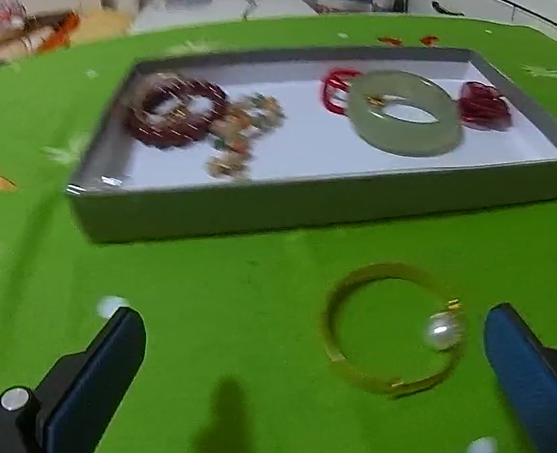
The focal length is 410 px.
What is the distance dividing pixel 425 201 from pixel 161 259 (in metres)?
0.134

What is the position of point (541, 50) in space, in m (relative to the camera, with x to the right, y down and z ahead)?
(0.339, -0.225, 0.422)

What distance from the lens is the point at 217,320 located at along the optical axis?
17.0 cm

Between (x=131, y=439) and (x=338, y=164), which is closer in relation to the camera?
(x=131, y=439)

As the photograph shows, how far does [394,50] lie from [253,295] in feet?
0.797

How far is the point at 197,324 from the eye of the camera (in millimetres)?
169

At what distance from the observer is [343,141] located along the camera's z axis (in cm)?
25.9

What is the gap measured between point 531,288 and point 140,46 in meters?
0.435

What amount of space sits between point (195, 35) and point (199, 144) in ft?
0.801

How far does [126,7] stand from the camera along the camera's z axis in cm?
118.1

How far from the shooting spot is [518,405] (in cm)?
8.4

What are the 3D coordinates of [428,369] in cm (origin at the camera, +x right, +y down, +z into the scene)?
(5.7, 5.7, 14.8)

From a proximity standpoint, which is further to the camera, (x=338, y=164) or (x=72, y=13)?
(x=72, y=13)

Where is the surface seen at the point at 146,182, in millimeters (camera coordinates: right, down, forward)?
(-78, -25, 233)

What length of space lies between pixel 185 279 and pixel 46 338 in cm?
7.2

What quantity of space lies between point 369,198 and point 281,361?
3.45 inches

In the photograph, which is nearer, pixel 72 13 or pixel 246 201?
pixel 246 201

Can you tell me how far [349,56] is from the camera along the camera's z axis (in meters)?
0.312

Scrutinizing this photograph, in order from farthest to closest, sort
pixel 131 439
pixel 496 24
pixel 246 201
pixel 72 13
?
pixel 72 13 → pixel 496 24 → pixel 246 201 → pixel 131 439

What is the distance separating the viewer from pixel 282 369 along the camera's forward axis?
153 mm

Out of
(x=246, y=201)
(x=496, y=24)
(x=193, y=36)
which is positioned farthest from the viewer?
(x=496, y=24)

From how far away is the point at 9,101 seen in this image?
33.9 centimetres

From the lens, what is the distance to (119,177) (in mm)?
234
